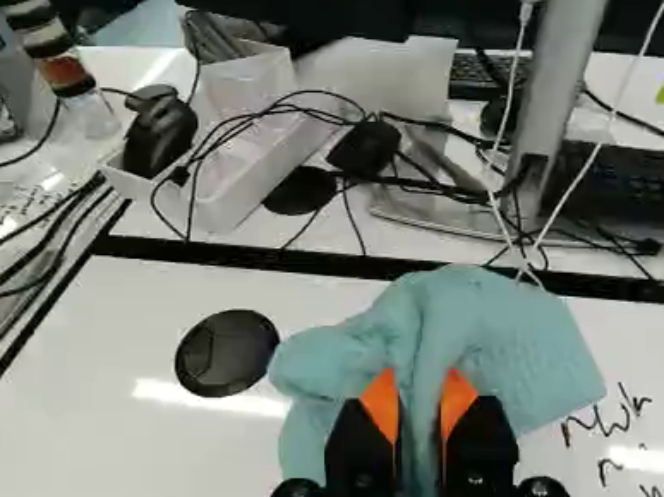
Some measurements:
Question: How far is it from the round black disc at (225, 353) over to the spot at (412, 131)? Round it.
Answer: 37 cm

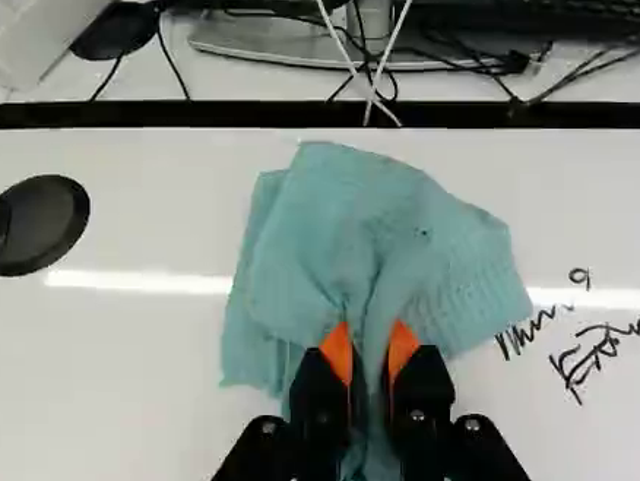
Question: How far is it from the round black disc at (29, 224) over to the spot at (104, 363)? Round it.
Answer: 14 cm

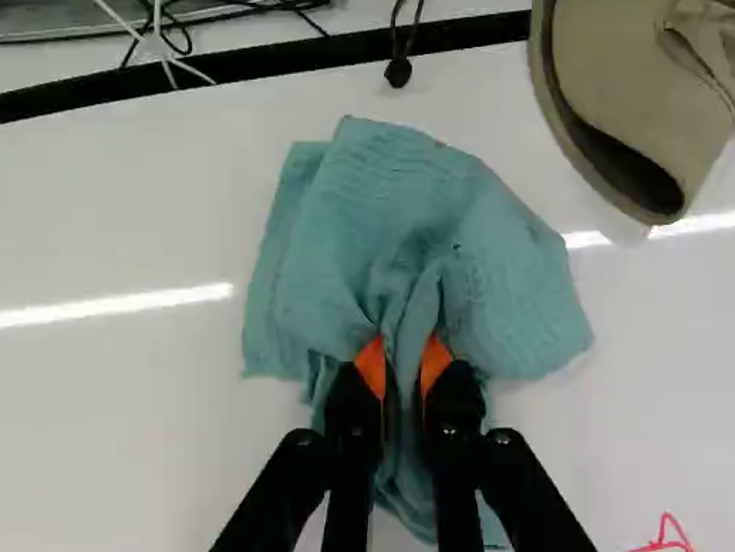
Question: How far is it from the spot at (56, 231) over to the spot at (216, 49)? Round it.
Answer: 18 cm

